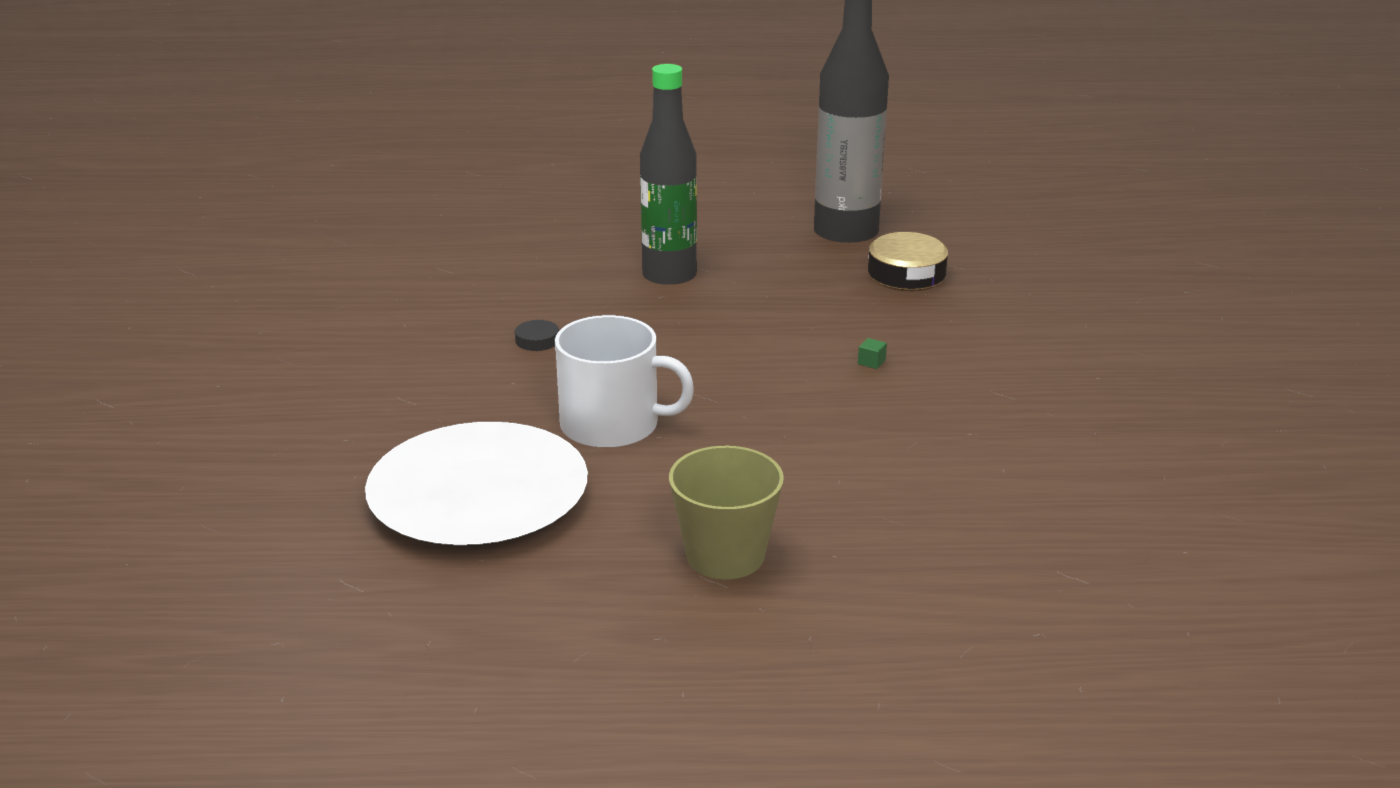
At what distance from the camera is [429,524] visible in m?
1.220

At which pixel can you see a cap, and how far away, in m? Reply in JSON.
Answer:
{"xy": [536, 335], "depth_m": 1.492}

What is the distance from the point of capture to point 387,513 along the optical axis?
121.9 centimetres

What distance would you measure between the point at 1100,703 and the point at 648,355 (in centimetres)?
49.1

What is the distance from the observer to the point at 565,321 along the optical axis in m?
1.544

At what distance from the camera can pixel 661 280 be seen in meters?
1.617

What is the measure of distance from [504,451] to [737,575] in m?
0.266

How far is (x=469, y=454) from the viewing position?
4.307 ft

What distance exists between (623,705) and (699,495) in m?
0.213

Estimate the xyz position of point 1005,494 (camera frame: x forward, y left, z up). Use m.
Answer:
(1.271, -0.260, -0.086)

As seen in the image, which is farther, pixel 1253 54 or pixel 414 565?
pixel 1253 54

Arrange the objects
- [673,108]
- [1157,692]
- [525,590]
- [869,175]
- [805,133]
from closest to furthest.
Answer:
[1157,692] < [525,590] < [673,108] < [869,175] < [805,133]

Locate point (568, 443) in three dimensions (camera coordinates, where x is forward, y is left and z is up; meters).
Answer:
(1.307, 0.115, -0.043)

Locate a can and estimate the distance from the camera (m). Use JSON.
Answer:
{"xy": [907, 261], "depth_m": 1.587}

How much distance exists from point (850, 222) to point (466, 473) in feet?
2.010

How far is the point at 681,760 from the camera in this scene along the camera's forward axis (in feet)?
3.277

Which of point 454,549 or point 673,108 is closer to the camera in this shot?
point 454,549

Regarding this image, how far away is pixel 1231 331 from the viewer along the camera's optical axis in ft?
5.003

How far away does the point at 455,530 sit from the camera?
3.984 ft
